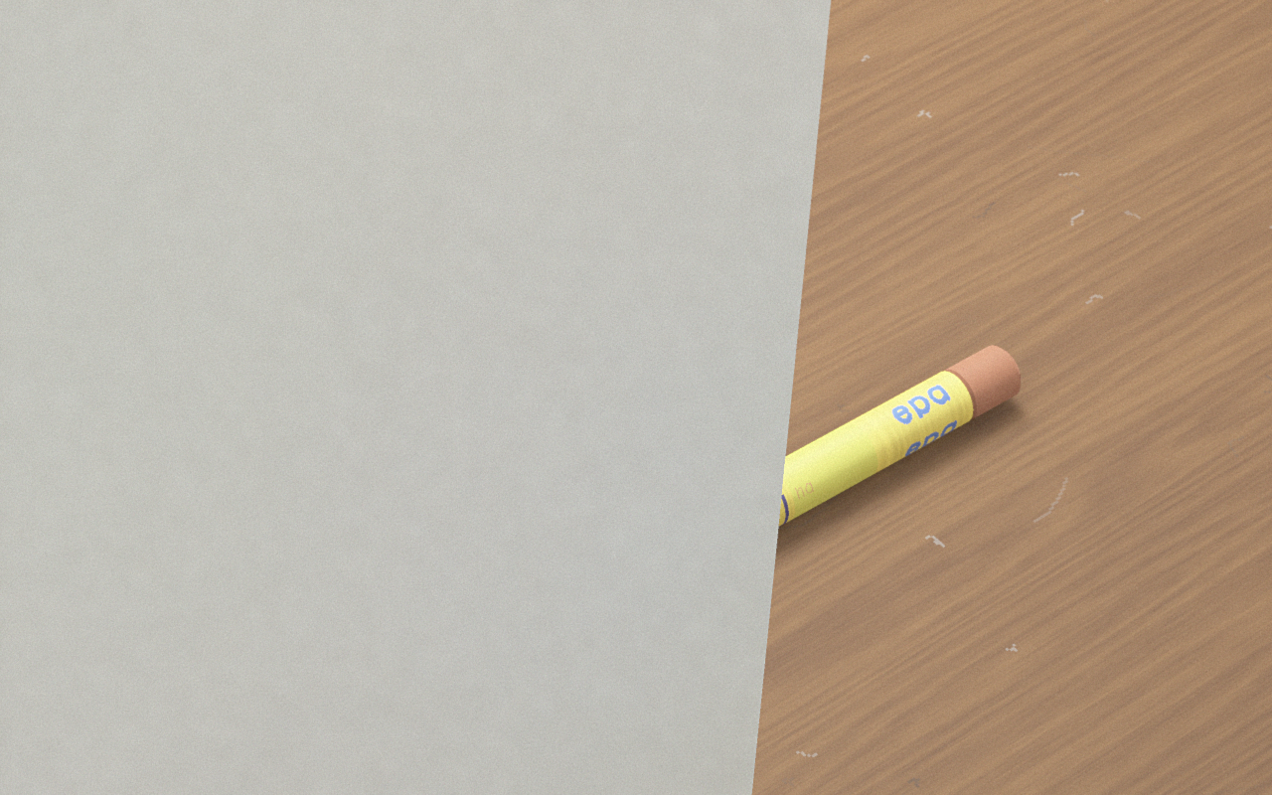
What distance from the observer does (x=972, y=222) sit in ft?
2.749

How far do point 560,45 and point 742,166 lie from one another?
56 mm

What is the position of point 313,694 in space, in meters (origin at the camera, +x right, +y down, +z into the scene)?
(-0.038, 0.035, 0.463)

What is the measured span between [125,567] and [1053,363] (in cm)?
41.8

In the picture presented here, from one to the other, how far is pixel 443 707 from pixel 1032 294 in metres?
0.352

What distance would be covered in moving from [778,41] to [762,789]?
0.902ft

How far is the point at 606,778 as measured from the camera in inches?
21.44

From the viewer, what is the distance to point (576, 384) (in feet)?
1.569

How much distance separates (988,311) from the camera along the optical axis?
0.818 m

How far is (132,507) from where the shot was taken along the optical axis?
1.348 feet

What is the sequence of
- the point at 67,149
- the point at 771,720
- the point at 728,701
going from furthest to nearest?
the point at 771,720, the point at 728,701, the point at 67,149

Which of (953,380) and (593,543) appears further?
(953,380)

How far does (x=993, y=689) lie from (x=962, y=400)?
69 mm

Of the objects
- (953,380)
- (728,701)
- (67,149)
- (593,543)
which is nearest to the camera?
(67,149)

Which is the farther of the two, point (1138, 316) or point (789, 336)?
point (1138, 316)

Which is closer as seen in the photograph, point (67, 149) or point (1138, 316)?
point (67, 149)

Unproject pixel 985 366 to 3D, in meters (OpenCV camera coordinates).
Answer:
(0.071, -0.006, 0.790)

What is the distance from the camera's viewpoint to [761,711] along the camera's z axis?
738 mm

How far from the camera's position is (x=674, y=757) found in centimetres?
56.0

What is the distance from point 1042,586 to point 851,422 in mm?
51

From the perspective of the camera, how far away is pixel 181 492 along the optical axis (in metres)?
0.417

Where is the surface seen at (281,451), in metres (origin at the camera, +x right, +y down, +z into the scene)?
(-0.039, 0.006, 0.430)

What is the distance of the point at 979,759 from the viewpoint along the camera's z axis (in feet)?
2.402
